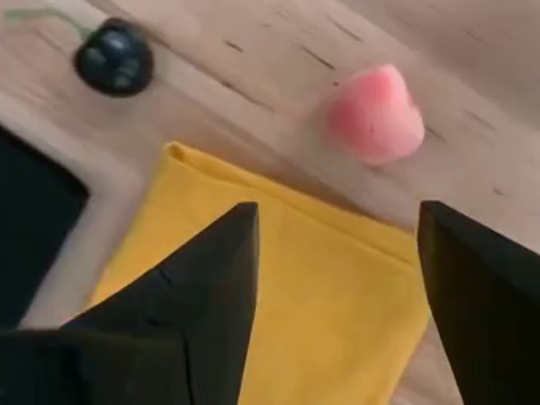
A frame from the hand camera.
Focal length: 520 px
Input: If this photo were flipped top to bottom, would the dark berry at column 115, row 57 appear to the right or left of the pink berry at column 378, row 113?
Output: left
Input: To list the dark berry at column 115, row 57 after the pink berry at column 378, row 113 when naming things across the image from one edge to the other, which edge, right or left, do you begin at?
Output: right
